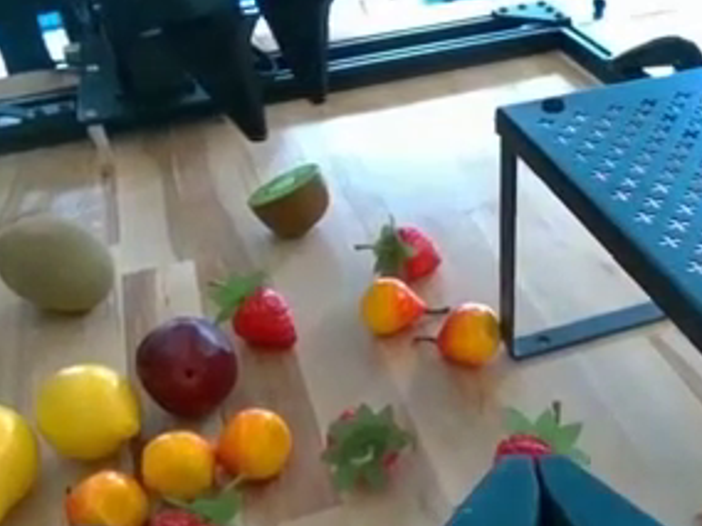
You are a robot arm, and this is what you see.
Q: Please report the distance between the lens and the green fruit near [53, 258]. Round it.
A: 45cm
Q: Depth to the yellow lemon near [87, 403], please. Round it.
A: 36cm
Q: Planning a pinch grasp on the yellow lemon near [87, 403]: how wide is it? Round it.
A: 5cm
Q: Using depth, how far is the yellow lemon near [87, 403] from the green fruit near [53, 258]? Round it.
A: 13cm
